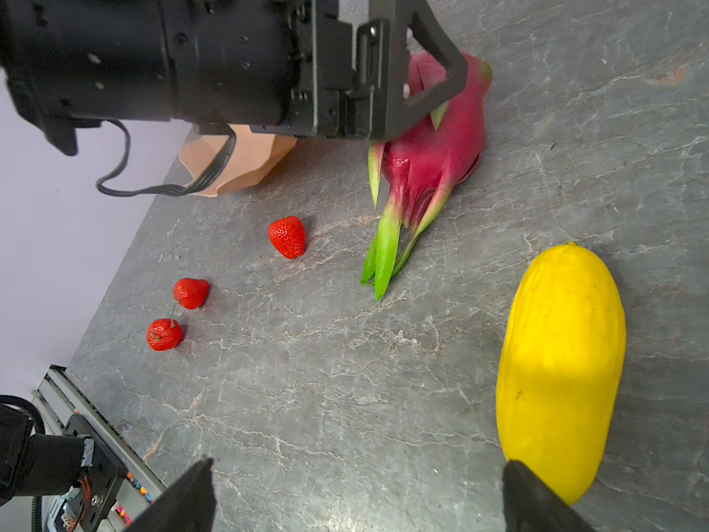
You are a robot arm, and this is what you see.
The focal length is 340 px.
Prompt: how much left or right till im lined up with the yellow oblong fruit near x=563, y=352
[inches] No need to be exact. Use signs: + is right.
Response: +4

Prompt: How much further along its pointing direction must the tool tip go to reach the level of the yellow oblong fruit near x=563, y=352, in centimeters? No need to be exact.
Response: 6

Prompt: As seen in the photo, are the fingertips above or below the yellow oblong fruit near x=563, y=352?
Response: below

